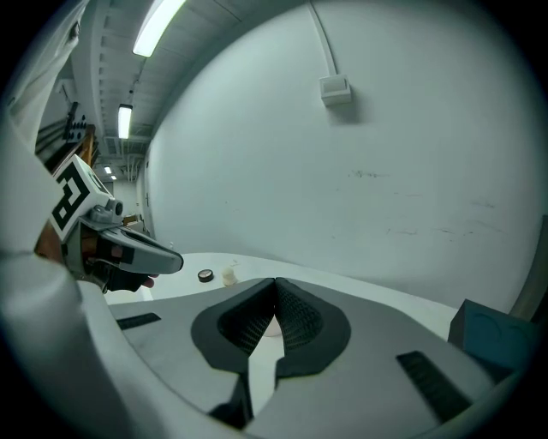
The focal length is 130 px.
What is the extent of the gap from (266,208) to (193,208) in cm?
66.7

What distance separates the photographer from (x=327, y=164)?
358 mm

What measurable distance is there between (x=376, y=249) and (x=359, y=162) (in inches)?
10.05

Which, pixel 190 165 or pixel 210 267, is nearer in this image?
pixel 210 267

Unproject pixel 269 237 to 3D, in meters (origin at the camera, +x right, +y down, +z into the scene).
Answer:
(-0.025, 0.078, 0.516)

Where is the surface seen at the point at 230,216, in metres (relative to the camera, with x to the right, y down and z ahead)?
(-0.225, -0.006, 0.629)

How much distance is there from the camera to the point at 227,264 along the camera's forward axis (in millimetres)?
472

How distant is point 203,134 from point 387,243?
1.070m

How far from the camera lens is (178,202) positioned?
104.0 centimetres

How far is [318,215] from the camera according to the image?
397 millimetres

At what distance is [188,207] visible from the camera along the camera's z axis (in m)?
0.907

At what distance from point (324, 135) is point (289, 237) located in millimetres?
360

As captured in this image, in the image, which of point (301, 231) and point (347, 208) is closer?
point (347, 208)

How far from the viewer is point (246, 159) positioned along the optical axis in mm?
521

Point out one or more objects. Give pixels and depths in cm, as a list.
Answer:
- bottle (229, 275): 34.6 cm

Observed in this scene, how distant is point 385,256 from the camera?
0.302 m

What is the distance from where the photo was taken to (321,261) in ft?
1.356

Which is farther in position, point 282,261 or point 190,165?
point 190,165
